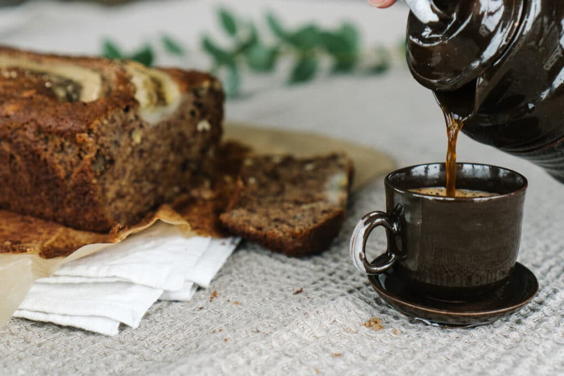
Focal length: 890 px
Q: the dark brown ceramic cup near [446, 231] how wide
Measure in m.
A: It measures about 0.095 meters.
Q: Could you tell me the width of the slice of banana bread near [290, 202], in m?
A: 0.095 meters or so.
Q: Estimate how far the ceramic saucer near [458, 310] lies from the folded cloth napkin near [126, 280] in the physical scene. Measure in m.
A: Approximately 0.199 meters.
